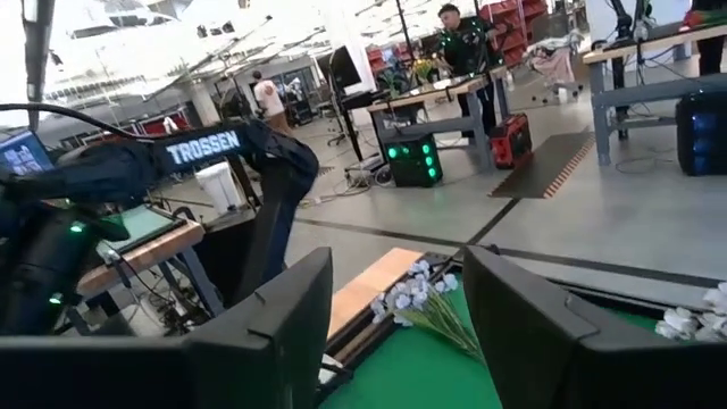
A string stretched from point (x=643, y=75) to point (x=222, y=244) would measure 3.22 metres.
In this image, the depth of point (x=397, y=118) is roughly 3.78 metres.
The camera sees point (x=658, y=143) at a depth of 2.86 metres.
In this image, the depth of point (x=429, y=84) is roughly 3.58 metres.
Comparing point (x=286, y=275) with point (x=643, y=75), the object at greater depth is point (x=643, y=75).
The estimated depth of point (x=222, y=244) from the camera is 2.41 metres.
